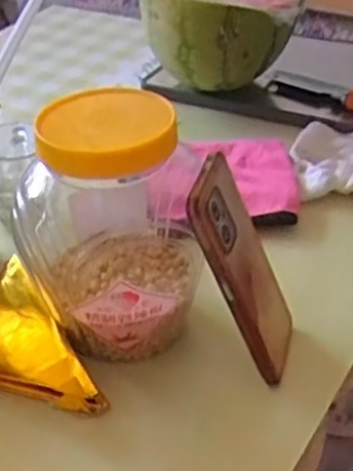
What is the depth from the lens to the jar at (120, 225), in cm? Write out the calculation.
Edges: (107, 87), (107, 360)
Actual size across the line of sight: about 20.5 cm
Size in the image = 360 - 87 = 273 px
Focal length: about 670 px
Depth = focal length * actual size / size in the image = 670 * 20.5 / 273 = 50.3 cm
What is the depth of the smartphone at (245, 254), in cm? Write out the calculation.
Edges: (199, 171), (284, 369)
Actual size across the line of sight: about 15.0 cm
Size in the image = sqrt((284 - 199)^2 + (369 - 171)^2) = 215 px
Depth = focal length * actual size / size in the image = 670 * 15.0 / 215 = 46.7 cm
